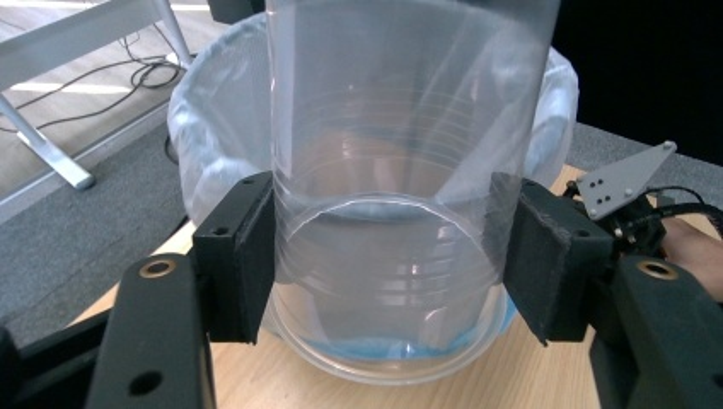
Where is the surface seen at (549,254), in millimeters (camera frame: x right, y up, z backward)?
(41, -11, -80)

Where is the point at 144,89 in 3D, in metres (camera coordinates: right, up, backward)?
(-1.057, 0.561, -1.786)

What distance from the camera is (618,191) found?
33.9 centimetres

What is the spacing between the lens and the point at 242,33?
0.888 ft

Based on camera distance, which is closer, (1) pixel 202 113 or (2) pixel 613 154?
(1) pixel 202 113

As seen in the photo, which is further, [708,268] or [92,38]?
[92,38]

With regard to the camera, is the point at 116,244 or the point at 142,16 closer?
the point at 116,244

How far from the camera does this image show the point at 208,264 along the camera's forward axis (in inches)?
2.96

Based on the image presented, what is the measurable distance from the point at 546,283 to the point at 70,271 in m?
1.47

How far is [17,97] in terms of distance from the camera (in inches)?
69.60

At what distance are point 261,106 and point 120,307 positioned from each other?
26.5cm

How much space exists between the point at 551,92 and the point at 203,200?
19.4 centimetres

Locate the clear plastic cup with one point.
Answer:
[401,171]

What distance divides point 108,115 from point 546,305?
2.03 m

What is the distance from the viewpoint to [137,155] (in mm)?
1502

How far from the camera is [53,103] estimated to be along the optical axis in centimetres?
174.3

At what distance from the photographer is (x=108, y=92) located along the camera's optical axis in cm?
178.2

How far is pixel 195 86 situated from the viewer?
0.749ft
